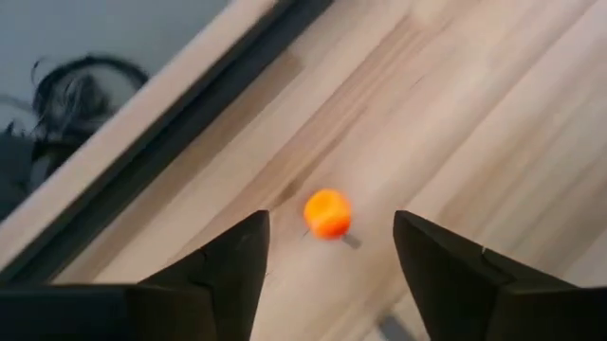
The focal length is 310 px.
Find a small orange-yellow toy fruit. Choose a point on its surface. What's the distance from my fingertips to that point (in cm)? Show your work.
Where the fingertips would meet: at (334, 226), depth ~ 11.0 cm
Small orange-yellow toy fruit: at (327, 211), depth ~ 18.0 cm
Ahead = object depth - fingertip depth = 18.0 - 11.0 = 7.0 cm
Right of the fingertips ~ 0.3 cm
Down from the fingertips ~ 0.3 cm
Distance = sqrt(ahead**2 + right**2 + down**2) = sqrt(7.0**2 + 0.3**2 + 0.3**2) = 7.0 cm
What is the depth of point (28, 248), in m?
0.159
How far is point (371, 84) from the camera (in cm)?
19.8
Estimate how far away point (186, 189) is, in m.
0.184
